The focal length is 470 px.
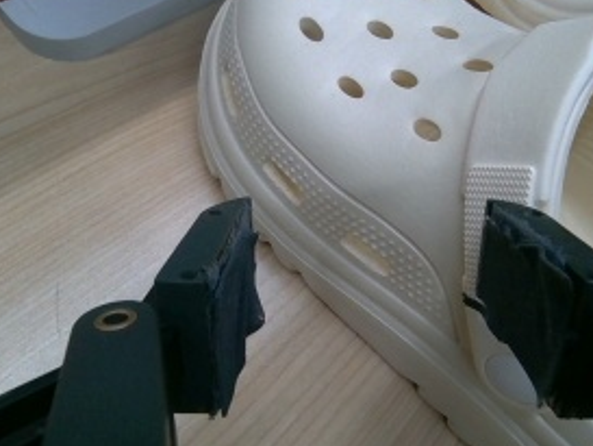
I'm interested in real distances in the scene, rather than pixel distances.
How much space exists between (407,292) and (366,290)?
0.053 ft

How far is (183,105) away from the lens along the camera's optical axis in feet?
0.665

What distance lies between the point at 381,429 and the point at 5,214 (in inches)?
6.03

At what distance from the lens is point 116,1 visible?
20.6 centimetres

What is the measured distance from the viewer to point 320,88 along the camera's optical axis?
0.143 metres

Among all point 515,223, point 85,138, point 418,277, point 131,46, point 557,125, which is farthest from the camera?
point 131,46

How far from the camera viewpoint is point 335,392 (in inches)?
6.56

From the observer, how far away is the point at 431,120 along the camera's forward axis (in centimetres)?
13.2

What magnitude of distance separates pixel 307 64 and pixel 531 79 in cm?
6.4

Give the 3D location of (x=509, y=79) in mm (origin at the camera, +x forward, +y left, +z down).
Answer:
(119, -55, -37)

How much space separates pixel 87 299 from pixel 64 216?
0.033m

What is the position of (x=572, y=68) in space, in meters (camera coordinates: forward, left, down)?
(0.111, -0.067, -0.038)

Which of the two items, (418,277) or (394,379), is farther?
(394,379)

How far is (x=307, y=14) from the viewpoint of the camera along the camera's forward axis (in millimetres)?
151

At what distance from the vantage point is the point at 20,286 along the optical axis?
6.42 inches

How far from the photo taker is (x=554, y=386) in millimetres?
74

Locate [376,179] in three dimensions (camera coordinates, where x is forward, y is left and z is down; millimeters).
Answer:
(135, -23, -12)

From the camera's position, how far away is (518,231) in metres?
0.084

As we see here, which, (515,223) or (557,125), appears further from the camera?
(557,125)

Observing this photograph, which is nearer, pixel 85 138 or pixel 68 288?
pixel 68 288

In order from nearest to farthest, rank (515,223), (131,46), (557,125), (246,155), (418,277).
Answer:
(515,223), (557,125), (418,277), (246,155), (131,46)

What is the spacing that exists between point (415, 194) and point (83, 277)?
11.7 centimetres

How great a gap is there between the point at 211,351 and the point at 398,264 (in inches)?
3.16
